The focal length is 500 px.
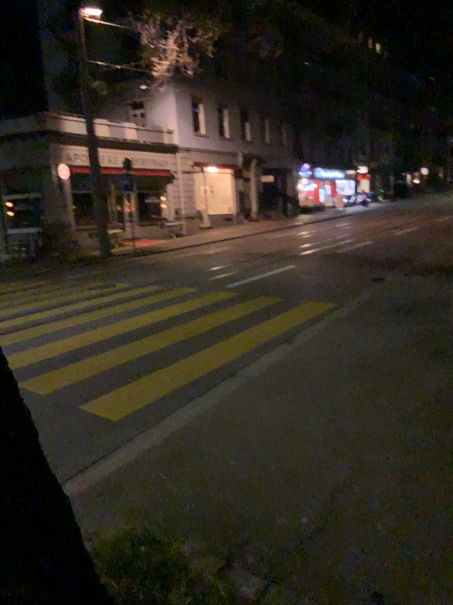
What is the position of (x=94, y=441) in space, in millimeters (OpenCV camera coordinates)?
(-1020, 1134, 3926)

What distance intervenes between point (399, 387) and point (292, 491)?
6.18 ft

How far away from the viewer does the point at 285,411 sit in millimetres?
4074

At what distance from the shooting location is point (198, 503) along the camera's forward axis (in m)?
2.71

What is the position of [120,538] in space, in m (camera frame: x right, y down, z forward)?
(-0.44, 1.03, 2.13)

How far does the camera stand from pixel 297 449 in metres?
3.38

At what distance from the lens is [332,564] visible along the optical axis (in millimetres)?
2148

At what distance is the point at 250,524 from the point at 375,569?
63cm

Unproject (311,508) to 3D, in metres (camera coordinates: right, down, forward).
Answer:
(0.44, 1.09, 2.60)

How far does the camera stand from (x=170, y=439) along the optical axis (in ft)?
12.3

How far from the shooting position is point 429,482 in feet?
9.16

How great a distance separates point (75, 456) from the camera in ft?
12.2

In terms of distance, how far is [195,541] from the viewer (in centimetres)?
233

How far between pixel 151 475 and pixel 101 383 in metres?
2.06

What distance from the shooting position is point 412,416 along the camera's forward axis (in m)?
3.70
